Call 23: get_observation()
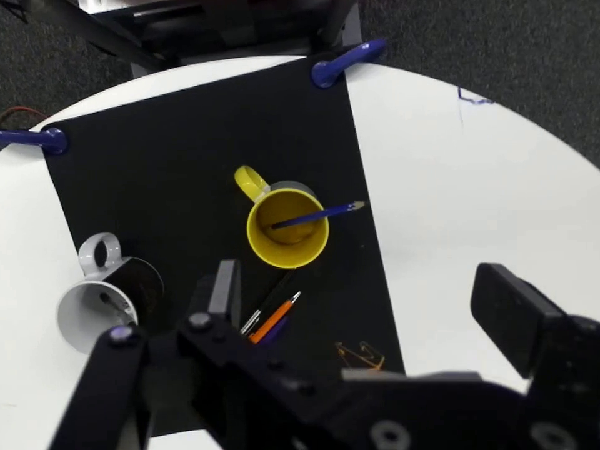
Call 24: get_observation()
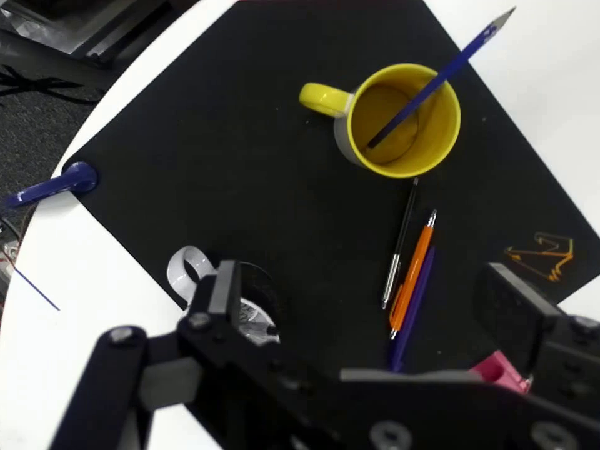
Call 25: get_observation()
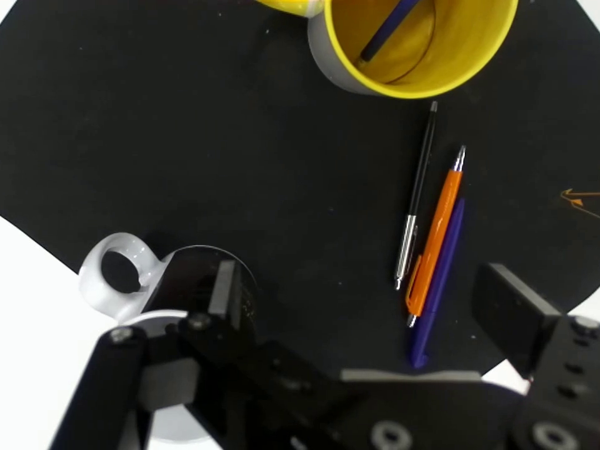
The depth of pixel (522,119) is 30cm.
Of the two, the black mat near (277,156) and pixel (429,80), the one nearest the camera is pixel (429,80).
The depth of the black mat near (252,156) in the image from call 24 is 42cm.
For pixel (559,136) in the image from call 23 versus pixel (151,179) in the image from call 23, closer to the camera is pixel (151,179) in the image from call 23.
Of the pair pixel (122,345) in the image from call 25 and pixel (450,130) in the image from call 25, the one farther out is pixel (450,130) in the image from call 25.
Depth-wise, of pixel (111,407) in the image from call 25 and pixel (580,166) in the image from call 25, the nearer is pixel (111,407) in the image from call 25.
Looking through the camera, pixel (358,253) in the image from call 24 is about 44cm away.
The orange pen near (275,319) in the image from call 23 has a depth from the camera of 54cm.
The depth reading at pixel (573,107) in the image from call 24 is 42cm.
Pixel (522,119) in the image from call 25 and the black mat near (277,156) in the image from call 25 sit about 17cm from each other.
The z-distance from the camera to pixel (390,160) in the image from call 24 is 41cm.
